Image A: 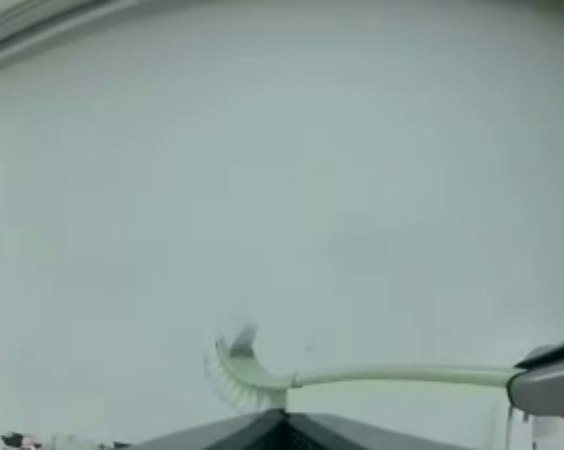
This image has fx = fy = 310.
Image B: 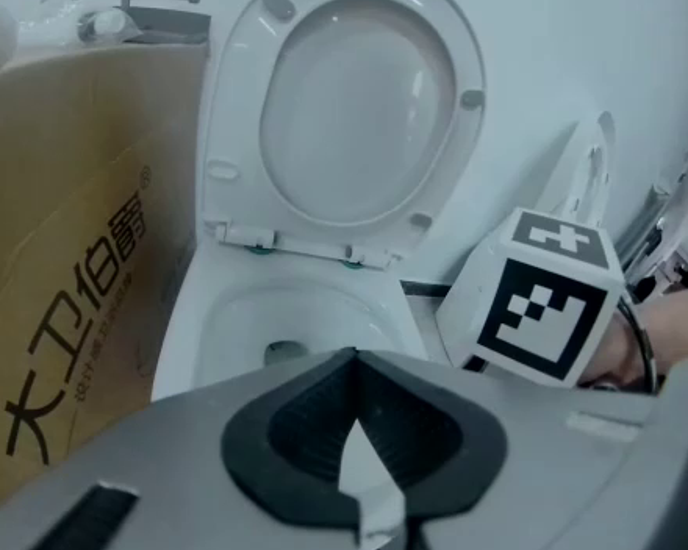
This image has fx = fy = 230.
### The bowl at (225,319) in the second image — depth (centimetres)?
Approx. 35.7 centimetres

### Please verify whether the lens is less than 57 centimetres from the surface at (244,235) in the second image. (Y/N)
Y

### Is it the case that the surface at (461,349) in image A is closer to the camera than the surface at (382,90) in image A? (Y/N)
Y

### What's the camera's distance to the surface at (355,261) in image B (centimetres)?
Approx. 41.0 centimetres

